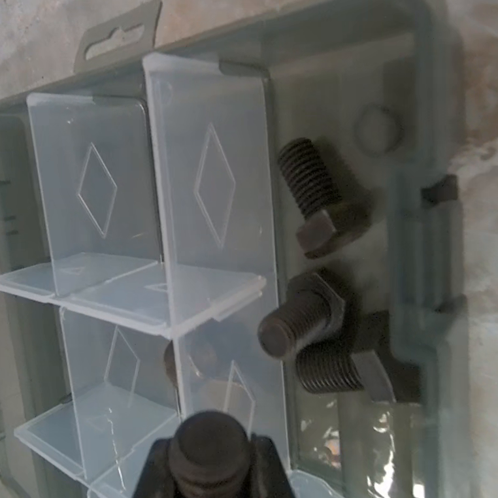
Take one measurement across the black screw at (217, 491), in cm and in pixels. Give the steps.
True size ~ 1.2 cm
Opposite edges: (178, 491), (246, 491)
Apparent size = 246 - 178 = 68 px
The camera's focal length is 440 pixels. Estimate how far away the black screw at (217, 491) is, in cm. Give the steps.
Distance = focal length * true size / apparent size = 440 * 1.2 / 68 = 7.8 cm
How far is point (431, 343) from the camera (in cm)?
9.3
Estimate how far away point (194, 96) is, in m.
0.128
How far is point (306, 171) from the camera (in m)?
0.138
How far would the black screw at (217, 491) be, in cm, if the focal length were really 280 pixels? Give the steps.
Distance = focal length * true size / apparent size = 280 * 1.2 / 68 = 4.9 cm
